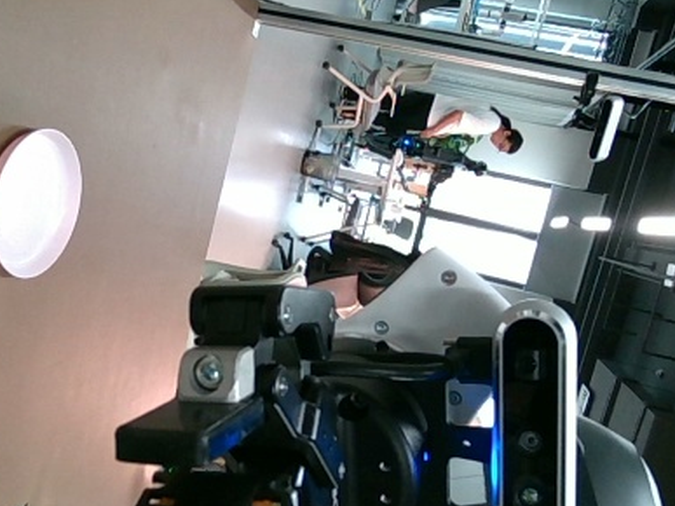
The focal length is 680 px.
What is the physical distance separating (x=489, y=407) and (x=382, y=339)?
57mm

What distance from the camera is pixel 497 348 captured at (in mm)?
222

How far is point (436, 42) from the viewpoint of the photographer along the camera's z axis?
48.07 inches

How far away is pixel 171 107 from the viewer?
3.890 feet

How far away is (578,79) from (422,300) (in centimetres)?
114.0

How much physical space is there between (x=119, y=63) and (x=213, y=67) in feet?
1.262

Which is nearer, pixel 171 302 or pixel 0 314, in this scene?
pixel 0 314

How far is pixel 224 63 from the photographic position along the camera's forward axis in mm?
1396

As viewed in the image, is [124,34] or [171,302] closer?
[124,34]

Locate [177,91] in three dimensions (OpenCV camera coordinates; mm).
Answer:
(-284, -284, 1188)

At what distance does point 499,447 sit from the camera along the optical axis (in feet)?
0.700

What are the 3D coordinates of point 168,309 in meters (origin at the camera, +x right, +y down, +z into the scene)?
(-0.358, 0.120, 1.398)

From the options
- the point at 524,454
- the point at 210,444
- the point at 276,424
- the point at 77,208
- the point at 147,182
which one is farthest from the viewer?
the point at 147,182

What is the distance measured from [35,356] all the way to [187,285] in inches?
23.16

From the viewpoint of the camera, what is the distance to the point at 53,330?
3.087 ft

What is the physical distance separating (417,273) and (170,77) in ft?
3.148

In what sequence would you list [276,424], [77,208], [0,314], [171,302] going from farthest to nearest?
[171,302] > [77,208] > [0,314] > [276,424]

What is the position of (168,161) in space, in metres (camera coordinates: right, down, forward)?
(-0.310, -0.167, 1.222)

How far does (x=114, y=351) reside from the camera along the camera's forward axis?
116.7cm

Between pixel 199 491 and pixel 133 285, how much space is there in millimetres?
1086

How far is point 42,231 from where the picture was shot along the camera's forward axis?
0.846 metres

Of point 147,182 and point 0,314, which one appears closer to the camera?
point 0,314

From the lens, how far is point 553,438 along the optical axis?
0.683 feet
